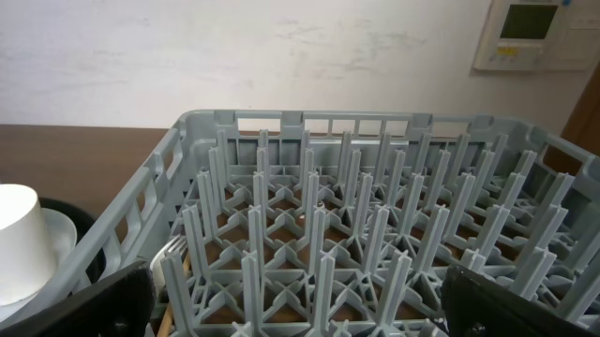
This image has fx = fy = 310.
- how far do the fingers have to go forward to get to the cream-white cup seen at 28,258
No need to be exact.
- 12 cm forward.
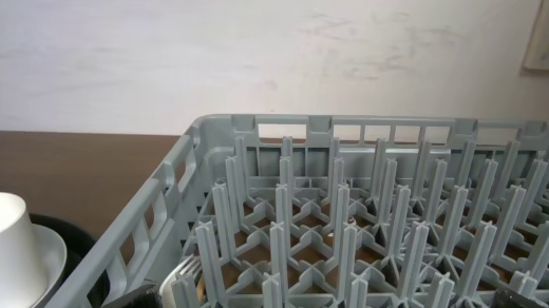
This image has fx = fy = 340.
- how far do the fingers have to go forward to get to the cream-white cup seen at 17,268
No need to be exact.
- 12 cm forward.
